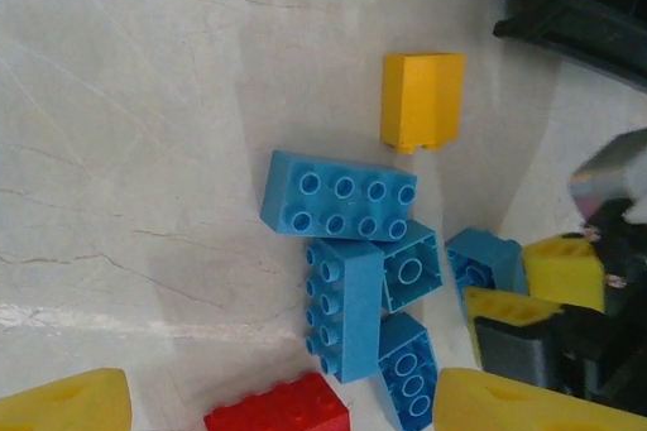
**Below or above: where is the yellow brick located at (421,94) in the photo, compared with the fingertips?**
Above.

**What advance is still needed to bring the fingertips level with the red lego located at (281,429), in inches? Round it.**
4 in.

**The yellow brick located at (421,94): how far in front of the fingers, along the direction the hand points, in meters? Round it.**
0.14 m.

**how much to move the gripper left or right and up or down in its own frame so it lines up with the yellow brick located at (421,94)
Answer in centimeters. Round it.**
Right by 6 cm, then up by 2 cm.

